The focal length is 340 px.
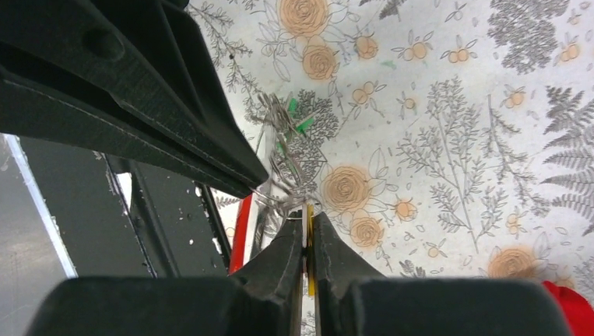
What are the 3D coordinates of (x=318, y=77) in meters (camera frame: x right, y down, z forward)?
(0.018, -0.073, 0.272)

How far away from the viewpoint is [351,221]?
28.6 centimetres

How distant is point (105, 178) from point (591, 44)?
41.6 cm

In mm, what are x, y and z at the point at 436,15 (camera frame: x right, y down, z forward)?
(112, -122, 268)

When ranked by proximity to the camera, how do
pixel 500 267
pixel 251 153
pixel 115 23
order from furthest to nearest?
1. pixel 500 267
2. pixel 251 153
3. pixel 115 23

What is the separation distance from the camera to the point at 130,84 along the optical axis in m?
0.100

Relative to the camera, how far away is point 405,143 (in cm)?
27.9

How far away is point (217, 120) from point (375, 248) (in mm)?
202

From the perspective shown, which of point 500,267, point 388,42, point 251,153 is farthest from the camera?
point 500,267

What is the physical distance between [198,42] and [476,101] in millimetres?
233

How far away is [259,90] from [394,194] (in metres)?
0.141

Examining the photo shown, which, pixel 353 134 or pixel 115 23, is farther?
pixel 353 134

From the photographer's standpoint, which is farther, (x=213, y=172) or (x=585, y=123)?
(x=585, y=123)

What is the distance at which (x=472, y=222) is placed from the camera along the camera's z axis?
0.947ft

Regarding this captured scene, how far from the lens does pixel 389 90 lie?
0.899 feet

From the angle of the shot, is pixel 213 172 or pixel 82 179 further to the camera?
pixel 82 179

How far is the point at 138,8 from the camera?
0.387 feet

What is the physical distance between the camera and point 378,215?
0.939ft

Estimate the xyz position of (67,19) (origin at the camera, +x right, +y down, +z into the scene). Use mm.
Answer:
(-54, -35, 82)

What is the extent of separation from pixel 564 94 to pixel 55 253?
44.7 centimetres

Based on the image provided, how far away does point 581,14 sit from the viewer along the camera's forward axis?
10.62 inches

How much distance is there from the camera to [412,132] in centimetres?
27.8
